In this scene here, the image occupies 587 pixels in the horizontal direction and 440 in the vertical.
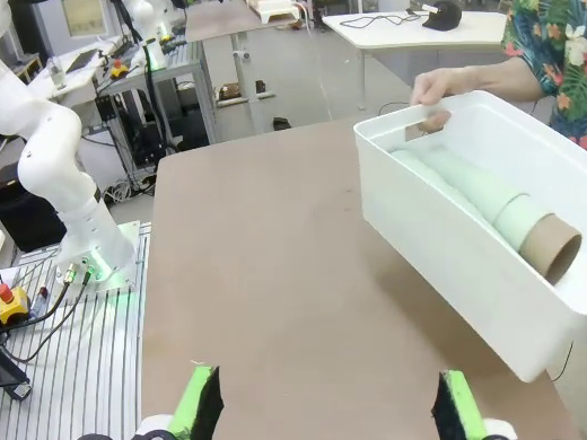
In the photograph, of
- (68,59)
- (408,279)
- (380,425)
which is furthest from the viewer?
(68,59)

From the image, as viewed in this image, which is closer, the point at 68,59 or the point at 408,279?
the point at 408,279

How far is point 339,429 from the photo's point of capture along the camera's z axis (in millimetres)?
486

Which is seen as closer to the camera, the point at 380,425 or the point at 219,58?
the point at 380,425

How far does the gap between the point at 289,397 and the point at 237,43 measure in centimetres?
198.8

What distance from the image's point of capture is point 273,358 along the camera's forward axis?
58.2 centimetres

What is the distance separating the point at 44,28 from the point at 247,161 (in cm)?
502.5

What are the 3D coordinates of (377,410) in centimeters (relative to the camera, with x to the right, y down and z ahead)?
(11.3, 25.5, 49.9)

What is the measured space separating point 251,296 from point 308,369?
173 mm

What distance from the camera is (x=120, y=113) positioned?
2401 millimetres

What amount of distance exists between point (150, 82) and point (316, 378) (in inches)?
80.30

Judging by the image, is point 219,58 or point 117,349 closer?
point 117,349

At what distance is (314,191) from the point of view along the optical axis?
0.869 m

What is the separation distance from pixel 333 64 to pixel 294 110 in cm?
104.0

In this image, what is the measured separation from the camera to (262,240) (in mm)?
773

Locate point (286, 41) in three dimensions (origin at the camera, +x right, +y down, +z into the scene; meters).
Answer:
(-0.097, -2.210, 4.701)

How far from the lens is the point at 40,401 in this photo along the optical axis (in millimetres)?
692

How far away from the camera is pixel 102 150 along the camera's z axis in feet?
7.615

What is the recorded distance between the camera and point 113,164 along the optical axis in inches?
94.54

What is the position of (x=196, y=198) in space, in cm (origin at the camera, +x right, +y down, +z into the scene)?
(-21.9, -5.1, 90.6)

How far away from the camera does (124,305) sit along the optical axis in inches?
34.38

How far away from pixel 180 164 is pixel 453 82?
2.344 ft

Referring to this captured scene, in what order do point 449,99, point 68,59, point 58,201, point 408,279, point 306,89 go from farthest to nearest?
point 306,89 → point 68,59 → point 58,201 → point 408,279 → point 449,99
